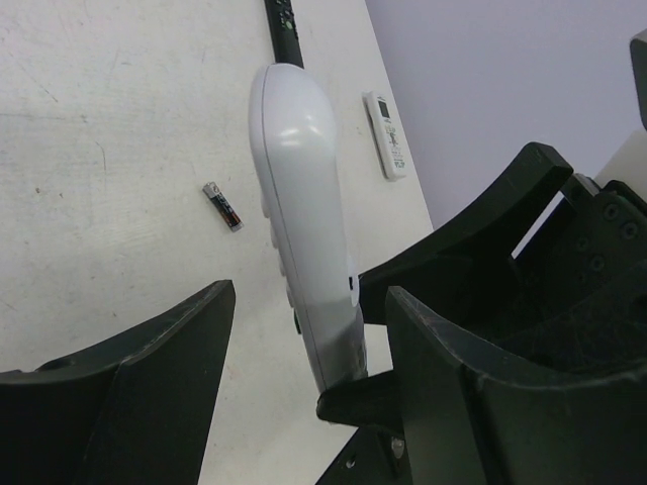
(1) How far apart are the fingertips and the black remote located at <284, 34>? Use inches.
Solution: 14.6 inches.
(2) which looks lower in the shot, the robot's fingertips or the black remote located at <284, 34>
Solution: The robot's fingertips.
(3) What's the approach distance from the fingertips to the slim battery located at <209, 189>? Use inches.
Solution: 5.6 inches.
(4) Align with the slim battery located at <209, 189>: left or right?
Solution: Left.
